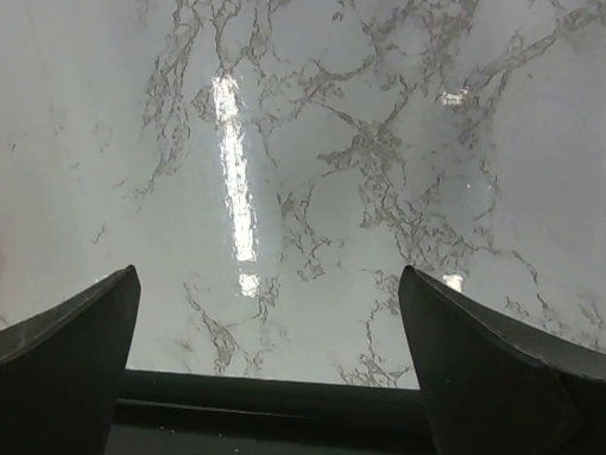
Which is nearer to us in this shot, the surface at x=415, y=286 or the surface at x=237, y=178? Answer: the surface at x=415, y=286
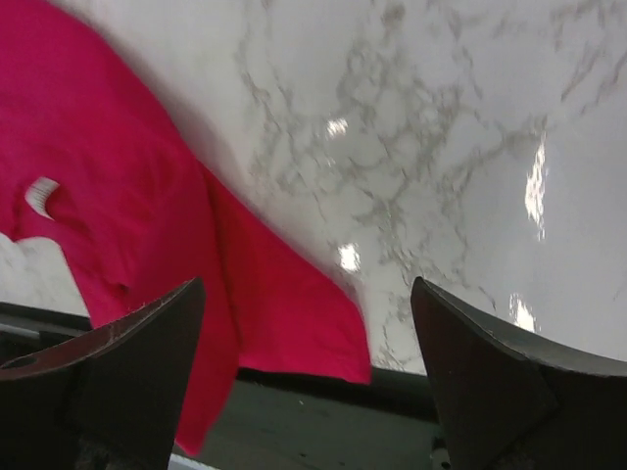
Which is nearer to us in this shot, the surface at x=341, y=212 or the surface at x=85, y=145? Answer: the surface at x=341, y=212
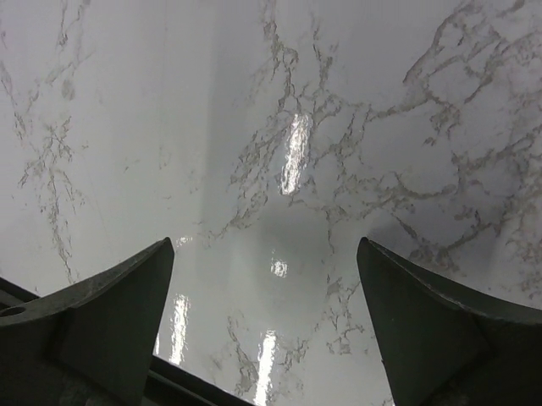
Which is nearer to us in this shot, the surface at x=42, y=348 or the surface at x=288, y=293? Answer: the surface at x=42, y=348
